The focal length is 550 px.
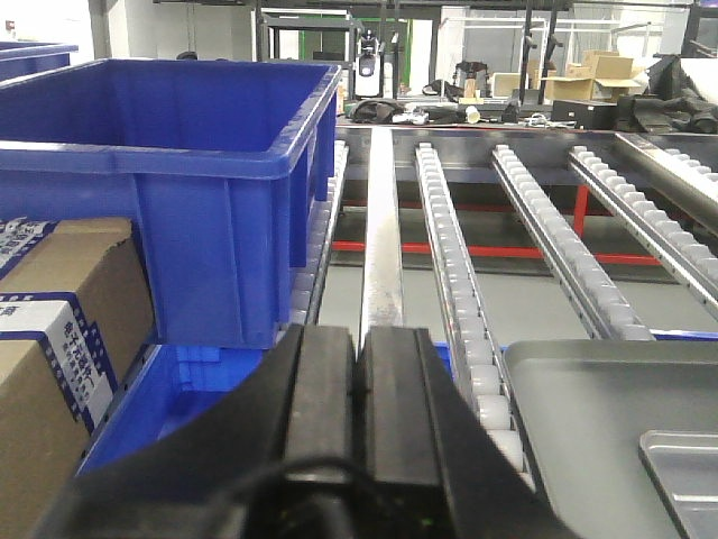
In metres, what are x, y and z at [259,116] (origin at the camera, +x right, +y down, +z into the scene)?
(-0.125, -0.186, 0.804)

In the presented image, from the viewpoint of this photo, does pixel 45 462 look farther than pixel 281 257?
No

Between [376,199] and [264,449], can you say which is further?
[376,199]

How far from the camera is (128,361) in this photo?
42.0 centimetres

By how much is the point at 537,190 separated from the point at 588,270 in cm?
29.5

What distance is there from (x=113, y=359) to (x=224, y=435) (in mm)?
353

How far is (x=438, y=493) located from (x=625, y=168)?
109.7cm

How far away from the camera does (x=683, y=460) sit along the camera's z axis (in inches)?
14.89

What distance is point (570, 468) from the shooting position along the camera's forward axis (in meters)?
0.374

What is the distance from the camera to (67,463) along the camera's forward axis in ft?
1.137

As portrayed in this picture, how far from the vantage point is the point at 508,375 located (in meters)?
0.451

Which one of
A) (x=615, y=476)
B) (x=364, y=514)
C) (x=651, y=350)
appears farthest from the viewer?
(x=651, y=350)

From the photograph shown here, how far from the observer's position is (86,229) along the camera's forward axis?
0.392m

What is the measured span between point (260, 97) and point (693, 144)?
82.1cm

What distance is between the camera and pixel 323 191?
0.829 m

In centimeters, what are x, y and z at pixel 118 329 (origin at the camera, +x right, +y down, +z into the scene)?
(-16.2, 6.1, 39.8)

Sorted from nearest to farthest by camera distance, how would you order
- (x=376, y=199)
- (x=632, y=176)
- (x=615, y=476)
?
(x=615, y=476), (x=376, y=199), (x=632, y=176)

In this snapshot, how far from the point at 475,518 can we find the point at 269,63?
0.756m

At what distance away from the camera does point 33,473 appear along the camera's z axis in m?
0.305

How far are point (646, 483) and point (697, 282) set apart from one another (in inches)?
13.58

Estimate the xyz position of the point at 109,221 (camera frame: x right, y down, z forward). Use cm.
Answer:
(-16.9, -1.6, 39.8)

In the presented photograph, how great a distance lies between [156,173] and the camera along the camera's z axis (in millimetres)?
379

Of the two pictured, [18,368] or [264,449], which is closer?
[264,449]
